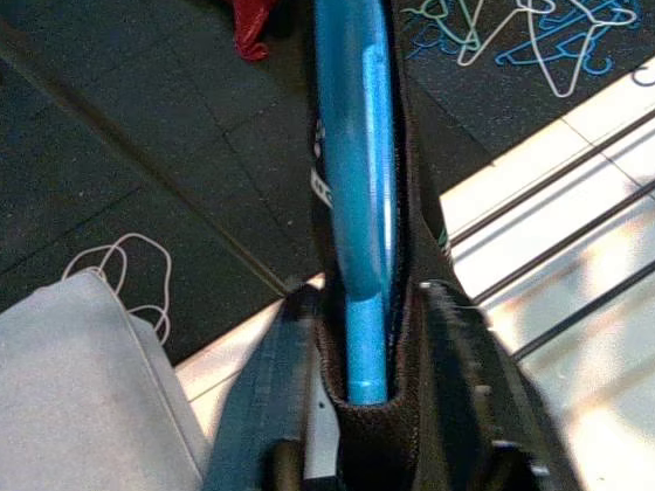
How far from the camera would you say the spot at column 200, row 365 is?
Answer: 94.3 centimeters
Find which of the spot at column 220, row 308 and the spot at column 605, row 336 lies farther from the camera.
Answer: the spot at column 220, row 308
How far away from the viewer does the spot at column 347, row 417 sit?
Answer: 8.2 centimeters
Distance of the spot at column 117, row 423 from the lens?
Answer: 55.6 centimeters
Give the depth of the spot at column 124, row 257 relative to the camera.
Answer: 111.0 centimeters
